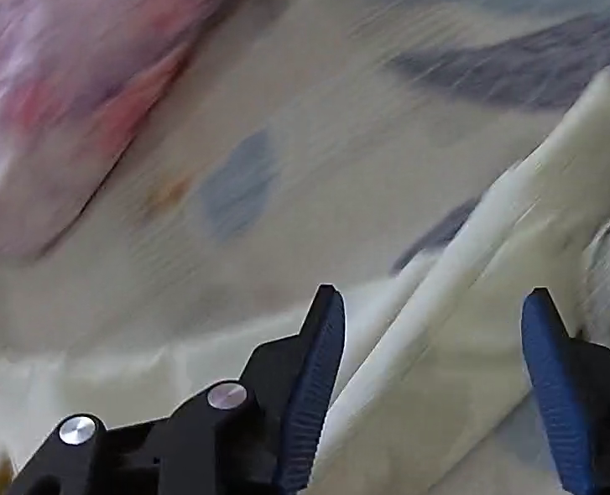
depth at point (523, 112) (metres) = 0.278
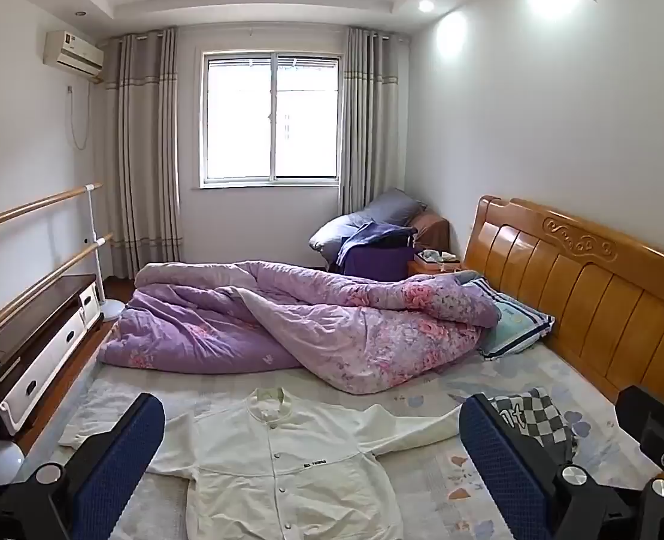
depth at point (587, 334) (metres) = 1.234
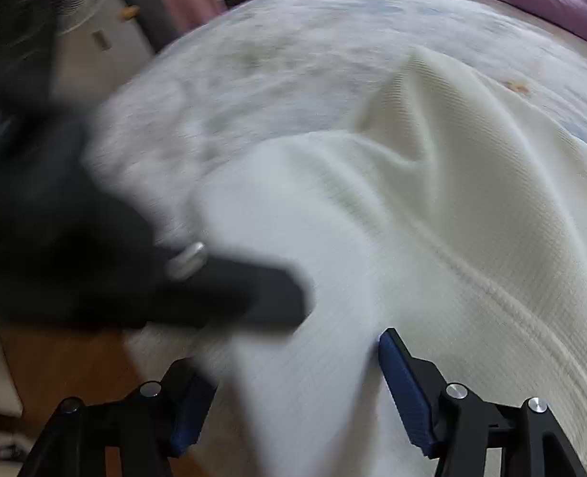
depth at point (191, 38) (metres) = 0.418
